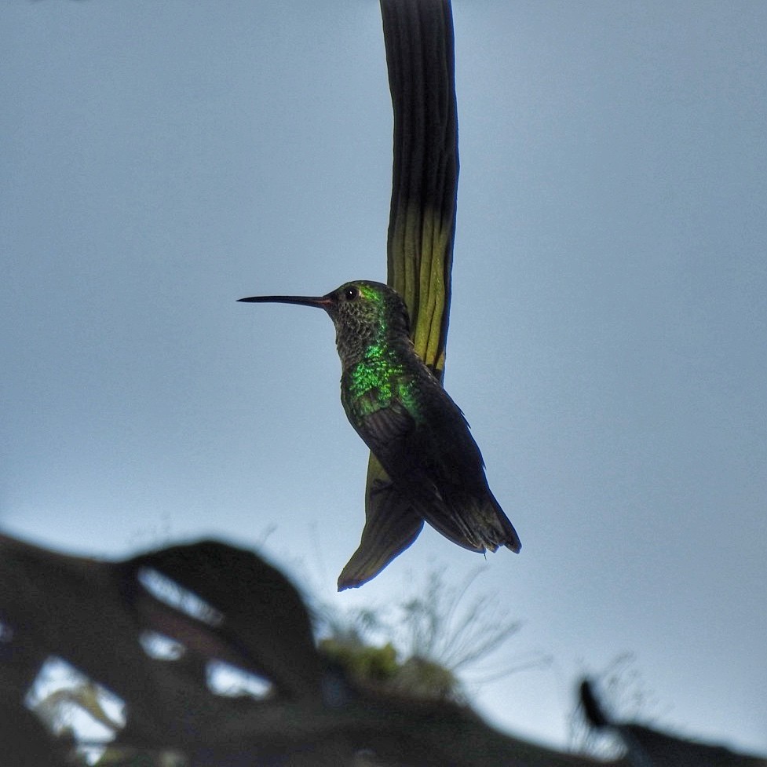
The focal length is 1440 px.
By my estimate, the hummingbird seen at (406, 428) is 0.325 m from the camera.
Measured from the camera, the spot at (257, 607) is 0.212 m away.
In the comparison between the spot at (416, 376) and the spot at (245, 615), the closer to the camera is the spot at (245, 615).
Measured in 3D, the distance from the spot at (257, 607) to the hummingbird seen at (406, 428) is 0.118 m.
In this image, the depth of the spot at (98, 659) is roughly 0.208 m.
The spot at (98, 659) lies at a distance from the spot at (245, 615) of about 0.022 m.
